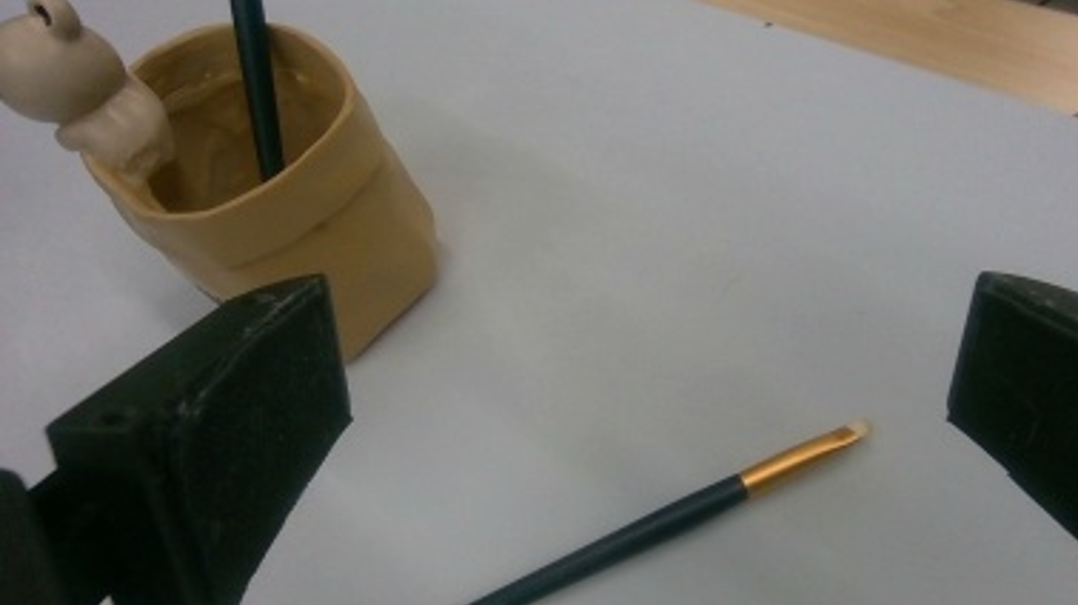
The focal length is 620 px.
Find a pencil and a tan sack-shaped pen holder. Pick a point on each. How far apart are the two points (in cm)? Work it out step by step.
Pencil: pixel (757, 480), depth ≈ 16.7 cm
Tan sack-shaped pen holder: pixel (335, 221), depth ≈ 16.3 cm
Difference in the image plane ≈ 13.2 cm
Depth difference = 16.7 - 16.3 = 0.4 cm
Distance = √(difference in the image plane² + depth difference²) = √(13.2² + 0.4²) = 13.2 cm
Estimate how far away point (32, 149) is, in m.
0.280
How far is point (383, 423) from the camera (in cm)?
19.2
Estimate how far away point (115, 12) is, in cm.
33.8
